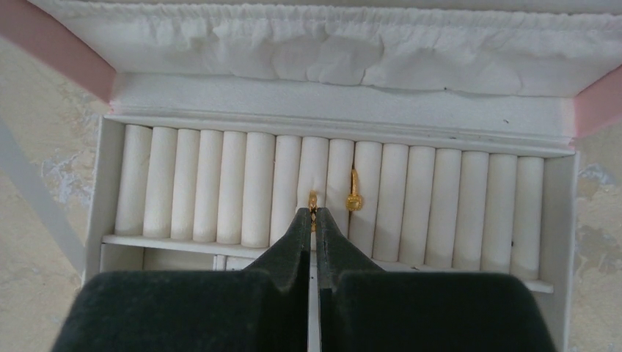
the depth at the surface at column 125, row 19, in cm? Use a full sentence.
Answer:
The distance from the camera to the surface at column 125, row 19 is 11.5 centimeters.
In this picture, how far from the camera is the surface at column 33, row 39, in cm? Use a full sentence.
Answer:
The distance from the camera to the surface at column 33, row 39 is 11.7 centimeters.
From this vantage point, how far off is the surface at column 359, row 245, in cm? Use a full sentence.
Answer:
The z-distance from the camera to the surface at column 359, row 245 is 15.9 centimeters.
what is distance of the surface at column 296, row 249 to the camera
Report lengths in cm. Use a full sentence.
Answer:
The surface at column 296, row 249 sits 9.3 centimeters from the camera.
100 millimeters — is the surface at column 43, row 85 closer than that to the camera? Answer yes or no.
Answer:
no
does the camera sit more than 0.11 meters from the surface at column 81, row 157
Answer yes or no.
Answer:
yes
